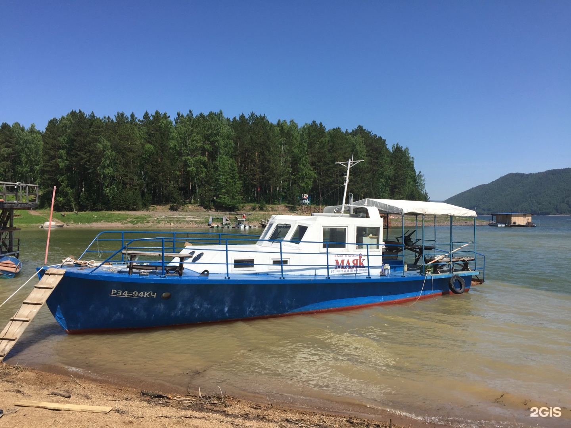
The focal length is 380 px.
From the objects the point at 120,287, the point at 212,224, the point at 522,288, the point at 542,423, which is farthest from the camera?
the point at 212,224

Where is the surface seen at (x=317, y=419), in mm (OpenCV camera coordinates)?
(463, 3023, 5570)

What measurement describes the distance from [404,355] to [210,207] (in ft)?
176

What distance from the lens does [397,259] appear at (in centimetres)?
1474

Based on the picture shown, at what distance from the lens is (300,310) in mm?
10789

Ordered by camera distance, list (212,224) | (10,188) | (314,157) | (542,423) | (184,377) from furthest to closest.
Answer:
(314,157)
(212,224)
(10,188)
(184,377)
(542,423)

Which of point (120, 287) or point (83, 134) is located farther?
point (83, 134)

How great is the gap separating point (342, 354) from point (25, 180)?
73.8 m

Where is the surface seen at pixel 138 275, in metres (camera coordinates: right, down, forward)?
(-3.48, 1.46, 8.98)

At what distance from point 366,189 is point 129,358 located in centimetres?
6807

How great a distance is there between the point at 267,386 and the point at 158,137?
60.1 meters

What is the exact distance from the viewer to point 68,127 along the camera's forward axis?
63062 millimetres

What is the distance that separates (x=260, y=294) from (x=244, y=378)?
121 inches

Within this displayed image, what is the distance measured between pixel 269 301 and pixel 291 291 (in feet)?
2.28

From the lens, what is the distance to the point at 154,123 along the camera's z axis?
66875 millimetres

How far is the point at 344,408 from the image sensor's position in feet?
20.1

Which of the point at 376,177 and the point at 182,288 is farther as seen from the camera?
the point at 376,177

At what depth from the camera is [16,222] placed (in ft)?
150

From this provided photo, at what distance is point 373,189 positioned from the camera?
7681 centimetres

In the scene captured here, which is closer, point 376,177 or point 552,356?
point 552,356

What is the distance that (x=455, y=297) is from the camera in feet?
45.6

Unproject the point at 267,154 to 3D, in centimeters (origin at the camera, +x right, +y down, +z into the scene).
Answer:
(-314, -1009, 6462)

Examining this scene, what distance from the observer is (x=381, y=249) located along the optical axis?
12.6m
